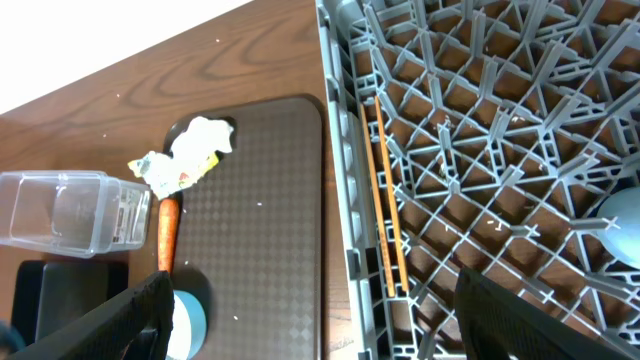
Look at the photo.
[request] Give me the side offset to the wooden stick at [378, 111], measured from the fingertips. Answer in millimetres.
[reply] My estimate is 75 mm to the right.
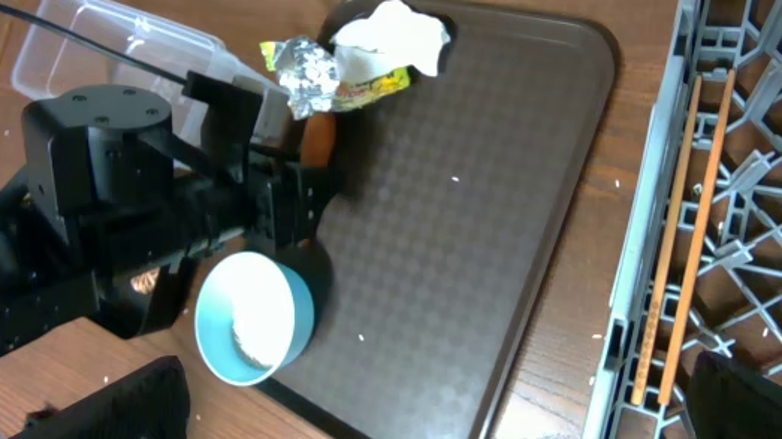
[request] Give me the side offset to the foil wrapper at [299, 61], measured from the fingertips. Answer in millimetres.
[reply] My estimate is 142 mm to the left.
